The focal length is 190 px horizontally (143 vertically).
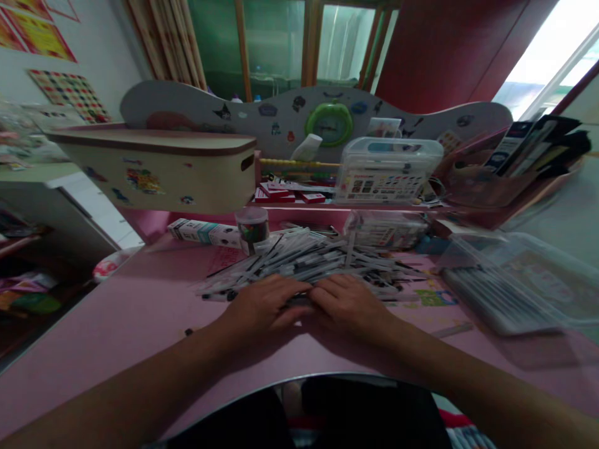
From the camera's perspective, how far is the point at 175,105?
13.36 inches

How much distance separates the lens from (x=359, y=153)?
0.297 m

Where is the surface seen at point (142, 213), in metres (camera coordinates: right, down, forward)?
(-0.326, -0.031, 0.410)

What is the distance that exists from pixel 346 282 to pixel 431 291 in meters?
0.213

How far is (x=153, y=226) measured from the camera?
17.49 inches

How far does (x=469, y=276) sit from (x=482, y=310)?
3.45 inches

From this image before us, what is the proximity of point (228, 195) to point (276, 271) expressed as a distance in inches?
7.65

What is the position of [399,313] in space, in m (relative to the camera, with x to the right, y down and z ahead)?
(0.166, 0.197, 0.324)

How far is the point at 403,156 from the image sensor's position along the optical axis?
0.308 m

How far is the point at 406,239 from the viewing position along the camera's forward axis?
1.461 feet

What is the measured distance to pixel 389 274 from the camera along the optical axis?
382 mm

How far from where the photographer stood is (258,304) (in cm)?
23.0

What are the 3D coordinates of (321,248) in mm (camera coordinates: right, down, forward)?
(46, 66, 396)

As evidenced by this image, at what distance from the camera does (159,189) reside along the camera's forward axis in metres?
0.271

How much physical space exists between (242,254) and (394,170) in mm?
375

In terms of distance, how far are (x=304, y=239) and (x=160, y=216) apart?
0.352m

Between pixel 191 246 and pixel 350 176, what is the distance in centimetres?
39.6

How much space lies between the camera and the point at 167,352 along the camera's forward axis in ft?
0.724
